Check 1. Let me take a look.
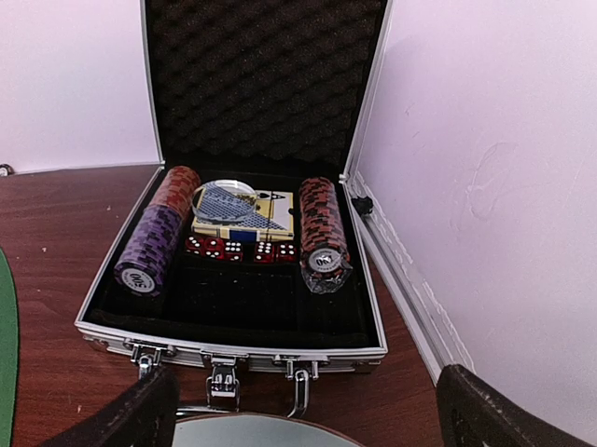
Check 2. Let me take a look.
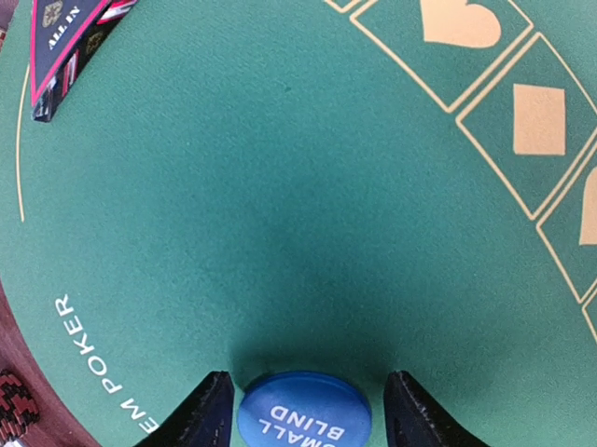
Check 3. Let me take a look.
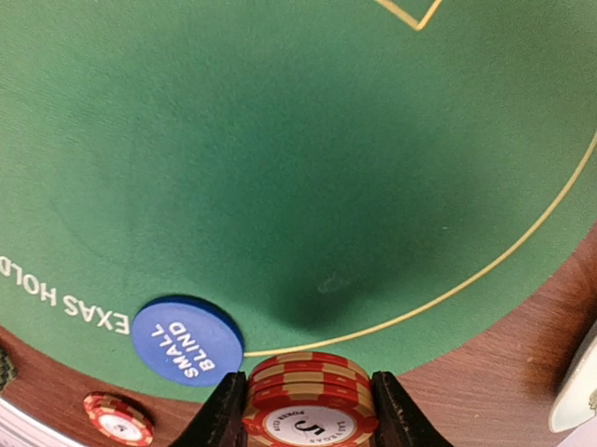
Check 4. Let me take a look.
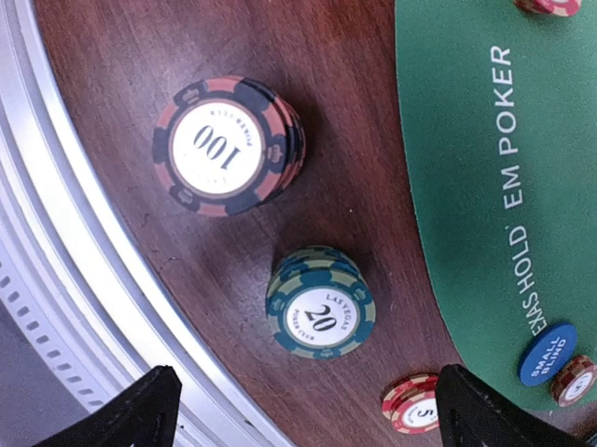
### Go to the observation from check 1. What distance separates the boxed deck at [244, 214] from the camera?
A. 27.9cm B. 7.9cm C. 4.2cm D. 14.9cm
A

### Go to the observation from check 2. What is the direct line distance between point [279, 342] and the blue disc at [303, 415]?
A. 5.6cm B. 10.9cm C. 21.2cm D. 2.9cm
D

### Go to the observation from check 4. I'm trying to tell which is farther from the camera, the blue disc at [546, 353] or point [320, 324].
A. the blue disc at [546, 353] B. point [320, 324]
A

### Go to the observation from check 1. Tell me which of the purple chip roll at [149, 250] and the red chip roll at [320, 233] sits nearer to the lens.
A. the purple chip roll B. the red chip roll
A

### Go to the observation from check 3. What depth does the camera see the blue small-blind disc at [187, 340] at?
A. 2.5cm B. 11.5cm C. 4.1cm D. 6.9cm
B

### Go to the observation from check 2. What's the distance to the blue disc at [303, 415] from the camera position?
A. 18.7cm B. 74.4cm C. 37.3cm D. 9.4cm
D

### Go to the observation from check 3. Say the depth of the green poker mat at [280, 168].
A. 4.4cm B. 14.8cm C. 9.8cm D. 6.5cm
C

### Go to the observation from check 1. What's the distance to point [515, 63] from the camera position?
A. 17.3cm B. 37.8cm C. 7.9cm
A

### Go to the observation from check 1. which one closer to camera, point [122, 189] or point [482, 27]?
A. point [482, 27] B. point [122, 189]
A

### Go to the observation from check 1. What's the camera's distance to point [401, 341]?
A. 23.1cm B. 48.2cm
A

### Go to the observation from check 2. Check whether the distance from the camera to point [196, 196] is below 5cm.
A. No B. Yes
A

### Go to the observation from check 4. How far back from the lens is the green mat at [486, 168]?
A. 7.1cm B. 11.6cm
B

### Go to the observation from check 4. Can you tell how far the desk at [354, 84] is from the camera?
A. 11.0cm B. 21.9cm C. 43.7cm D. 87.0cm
A

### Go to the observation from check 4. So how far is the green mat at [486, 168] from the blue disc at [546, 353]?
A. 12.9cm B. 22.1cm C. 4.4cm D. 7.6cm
A

